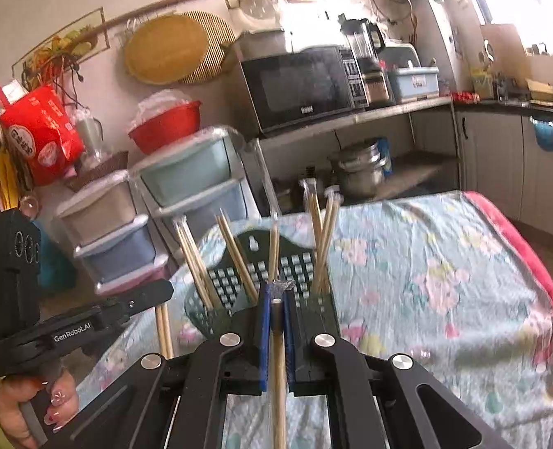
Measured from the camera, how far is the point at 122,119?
34.91 inches

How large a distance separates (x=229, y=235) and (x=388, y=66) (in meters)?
1.303

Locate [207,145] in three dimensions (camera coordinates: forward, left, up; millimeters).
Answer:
(739, 213, 246)

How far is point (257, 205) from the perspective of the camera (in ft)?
3.211

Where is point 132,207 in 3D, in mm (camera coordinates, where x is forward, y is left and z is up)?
(772, 497, 61)

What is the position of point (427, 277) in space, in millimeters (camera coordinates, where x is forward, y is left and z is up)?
(339, -238, -83)

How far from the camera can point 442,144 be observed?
1.245 meters

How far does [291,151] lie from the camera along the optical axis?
3.952 ft

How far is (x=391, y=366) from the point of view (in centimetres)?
6.3

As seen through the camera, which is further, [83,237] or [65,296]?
[65,296]

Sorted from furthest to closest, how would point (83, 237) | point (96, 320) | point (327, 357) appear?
point (83, 237) → point (96, 320) → point (327, 357)

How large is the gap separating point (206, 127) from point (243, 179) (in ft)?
1.328

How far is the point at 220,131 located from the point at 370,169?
1.951 feet

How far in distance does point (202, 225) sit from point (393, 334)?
68.8 centimetres

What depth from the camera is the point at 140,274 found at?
2.569 feet

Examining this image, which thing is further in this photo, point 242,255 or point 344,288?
point 344,288

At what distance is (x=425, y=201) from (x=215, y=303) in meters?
0.531

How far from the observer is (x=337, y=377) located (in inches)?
2.40

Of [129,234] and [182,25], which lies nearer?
[129,234]

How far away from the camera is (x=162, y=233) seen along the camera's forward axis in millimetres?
836

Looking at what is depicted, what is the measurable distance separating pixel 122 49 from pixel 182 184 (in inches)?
30.35

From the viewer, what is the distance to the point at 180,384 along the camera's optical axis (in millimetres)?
62

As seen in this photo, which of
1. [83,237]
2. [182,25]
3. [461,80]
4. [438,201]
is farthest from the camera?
[461,80]
